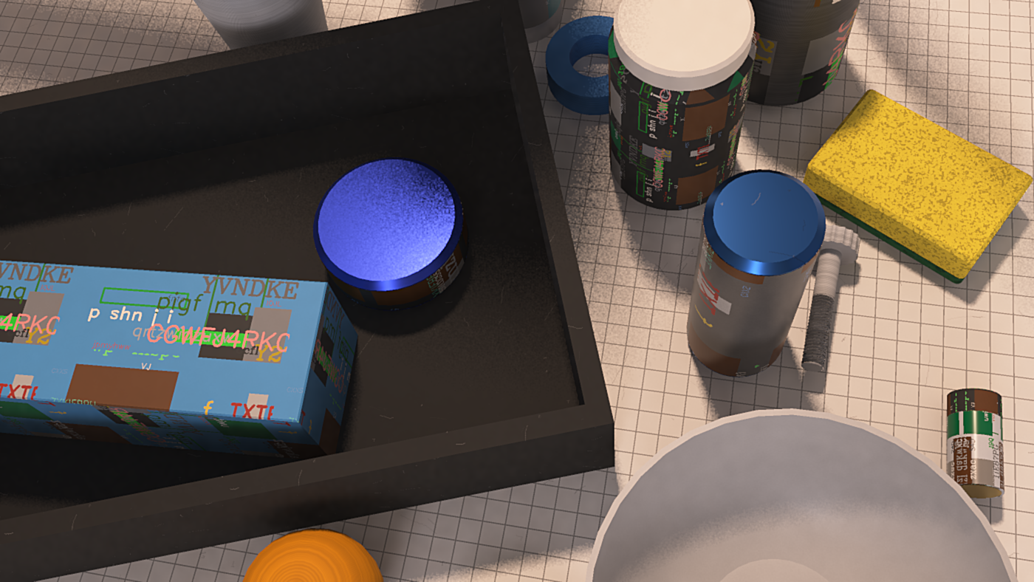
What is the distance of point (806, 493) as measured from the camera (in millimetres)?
520

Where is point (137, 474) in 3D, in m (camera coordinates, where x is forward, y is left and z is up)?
(0.574, 0.207, -0.100)

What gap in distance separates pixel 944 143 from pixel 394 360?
1.080 ft

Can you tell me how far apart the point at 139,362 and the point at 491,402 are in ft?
0.60

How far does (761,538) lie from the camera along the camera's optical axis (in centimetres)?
52.7

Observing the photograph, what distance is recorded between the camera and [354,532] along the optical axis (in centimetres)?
55.3

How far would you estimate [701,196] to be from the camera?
0.60 metres

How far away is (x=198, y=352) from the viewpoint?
52.3 centimetres

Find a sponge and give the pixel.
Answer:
(915, 185)

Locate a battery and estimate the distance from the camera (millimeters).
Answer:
(976,442), 519 millimeters

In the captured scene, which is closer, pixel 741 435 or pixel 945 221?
pixel 741 435

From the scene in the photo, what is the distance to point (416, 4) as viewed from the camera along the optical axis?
69.9 centimetres

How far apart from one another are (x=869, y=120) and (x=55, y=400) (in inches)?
18.11

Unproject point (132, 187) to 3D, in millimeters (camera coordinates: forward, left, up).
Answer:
(653, 238, 64)

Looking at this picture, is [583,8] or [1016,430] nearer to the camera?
[1016,430]

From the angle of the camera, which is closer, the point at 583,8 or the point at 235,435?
the point at 235,435

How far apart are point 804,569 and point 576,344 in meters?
0.16

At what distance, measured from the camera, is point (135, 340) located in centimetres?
52.9

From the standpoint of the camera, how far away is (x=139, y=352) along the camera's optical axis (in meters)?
0.53
